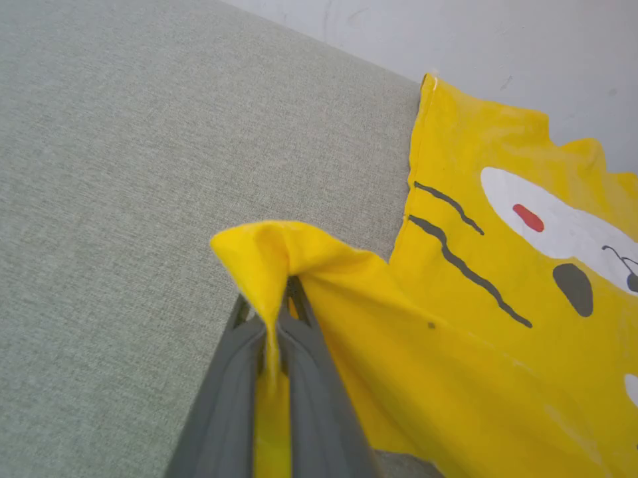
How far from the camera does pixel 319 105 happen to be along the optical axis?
243mm

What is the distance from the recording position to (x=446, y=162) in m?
0.24

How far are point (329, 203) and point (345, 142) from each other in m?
0.06

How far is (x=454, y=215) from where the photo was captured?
20.6 centimetres

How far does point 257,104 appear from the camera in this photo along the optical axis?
0.22 m

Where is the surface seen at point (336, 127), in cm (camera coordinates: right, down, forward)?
(1.2, -7.9, 23.3)

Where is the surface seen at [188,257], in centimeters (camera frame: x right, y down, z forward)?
(-5.9, 0.8, 14.5)

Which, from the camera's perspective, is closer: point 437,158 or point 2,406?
point 2,406

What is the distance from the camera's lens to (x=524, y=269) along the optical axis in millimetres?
202

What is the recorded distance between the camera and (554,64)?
1.459ft

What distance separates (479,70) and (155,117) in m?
0.46

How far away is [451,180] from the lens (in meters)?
0.23

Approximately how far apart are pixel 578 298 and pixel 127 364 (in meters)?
0.24

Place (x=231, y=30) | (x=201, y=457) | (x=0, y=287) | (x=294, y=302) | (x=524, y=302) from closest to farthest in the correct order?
1. (x=201, y=457)
2. (x=294, y=302)
3. (x=0, y=287)
4. (x=524, y=302)
5. (x=231, y=30)

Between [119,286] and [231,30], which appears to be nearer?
[119,286]

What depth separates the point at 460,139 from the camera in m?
0.27

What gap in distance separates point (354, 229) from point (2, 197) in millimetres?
171
